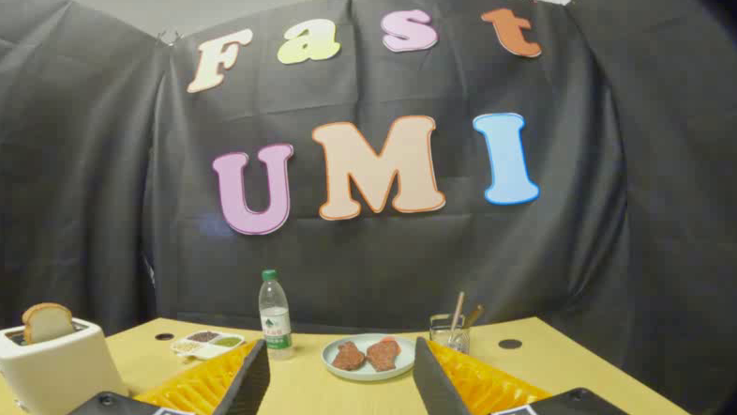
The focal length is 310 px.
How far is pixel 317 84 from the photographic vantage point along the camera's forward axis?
3.103ft

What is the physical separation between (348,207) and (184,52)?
1152 millimetres

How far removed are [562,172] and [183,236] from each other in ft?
4.250

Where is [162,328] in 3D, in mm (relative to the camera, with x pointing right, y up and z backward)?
(-616, -408, -704)

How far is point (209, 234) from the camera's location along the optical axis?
95.5 centimetres

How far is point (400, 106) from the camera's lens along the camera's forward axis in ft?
2.965

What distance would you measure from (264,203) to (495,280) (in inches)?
29.89

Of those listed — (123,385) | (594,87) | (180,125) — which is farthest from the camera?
(180,125)

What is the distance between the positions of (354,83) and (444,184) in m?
0.469

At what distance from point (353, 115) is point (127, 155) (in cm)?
85.3

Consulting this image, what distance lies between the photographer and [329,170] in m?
0.916

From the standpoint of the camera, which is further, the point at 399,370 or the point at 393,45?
the point at 393,45

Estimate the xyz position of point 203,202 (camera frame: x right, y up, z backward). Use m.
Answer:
(-0.578, 0.028, -0.970)

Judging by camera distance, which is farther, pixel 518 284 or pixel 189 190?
pixel 189 190

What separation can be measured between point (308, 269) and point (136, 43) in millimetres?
1344

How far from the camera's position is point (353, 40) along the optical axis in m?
0.942

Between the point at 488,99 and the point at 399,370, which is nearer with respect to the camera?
the point at 399,370

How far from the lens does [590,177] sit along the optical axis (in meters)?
0.794

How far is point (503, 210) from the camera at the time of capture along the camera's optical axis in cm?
84.7

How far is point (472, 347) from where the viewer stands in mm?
610

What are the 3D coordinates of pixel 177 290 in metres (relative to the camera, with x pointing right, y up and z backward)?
(-0.701, -0.343, -0.938)

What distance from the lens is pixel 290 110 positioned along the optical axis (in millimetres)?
952

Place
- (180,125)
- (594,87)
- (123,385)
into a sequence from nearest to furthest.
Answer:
(123,385), (594,87), (180,125)
